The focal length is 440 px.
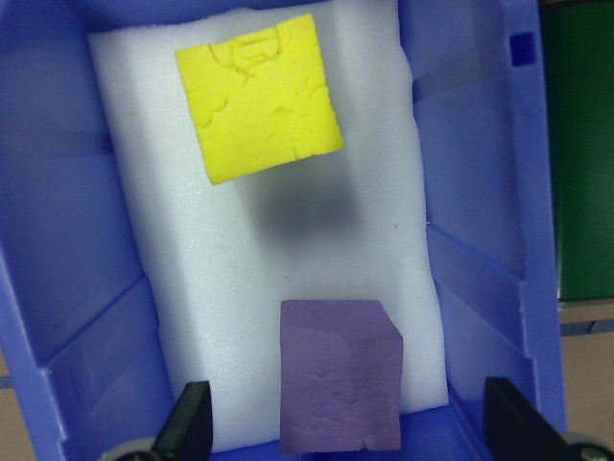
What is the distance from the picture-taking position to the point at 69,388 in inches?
6.79

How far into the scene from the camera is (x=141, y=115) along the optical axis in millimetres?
240

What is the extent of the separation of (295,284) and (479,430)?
13.0 centimetres

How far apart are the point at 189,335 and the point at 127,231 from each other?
2.77 inches

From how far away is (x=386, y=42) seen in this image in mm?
240

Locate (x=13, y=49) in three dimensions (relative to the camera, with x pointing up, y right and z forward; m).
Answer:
(0.071, -0.117, 0.174)

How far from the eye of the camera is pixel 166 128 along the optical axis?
9.52 inches

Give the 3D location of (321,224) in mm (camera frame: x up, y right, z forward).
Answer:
(4, 6, 255)

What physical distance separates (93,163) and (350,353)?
16.0cm

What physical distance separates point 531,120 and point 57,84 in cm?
19.9

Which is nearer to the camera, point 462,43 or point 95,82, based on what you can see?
point 462,43

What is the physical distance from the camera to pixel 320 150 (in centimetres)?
19.1

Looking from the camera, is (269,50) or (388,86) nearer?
(269,50)

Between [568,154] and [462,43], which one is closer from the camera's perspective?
[462,43]

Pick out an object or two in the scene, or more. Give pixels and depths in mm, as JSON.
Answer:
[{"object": "purple block", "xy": [340, 374], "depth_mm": 220}]

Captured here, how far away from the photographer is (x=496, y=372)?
204 millimetres

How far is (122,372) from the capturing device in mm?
214

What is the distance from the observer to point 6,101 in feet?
0.54
